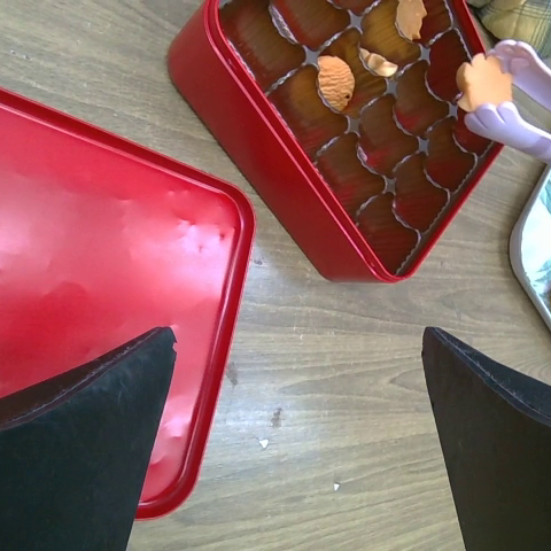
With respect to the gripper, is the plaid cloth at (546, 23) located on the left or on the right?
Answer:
Right.
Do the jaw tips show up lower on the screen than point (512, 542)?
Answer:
No.
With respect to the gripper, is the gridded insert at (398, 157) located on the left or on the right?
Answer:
Right.
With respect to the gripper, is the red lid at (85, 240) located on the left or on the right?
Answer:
Left.
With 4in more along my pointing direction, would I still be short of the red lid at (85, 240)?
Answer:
No.
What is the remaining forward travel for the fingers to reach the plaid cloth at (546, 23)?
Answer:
~34.4cm.
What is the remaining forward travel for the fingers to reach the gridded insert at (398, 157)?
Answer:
~17.9cm.
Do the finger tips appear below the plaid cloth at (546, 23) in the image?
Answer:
Yes.
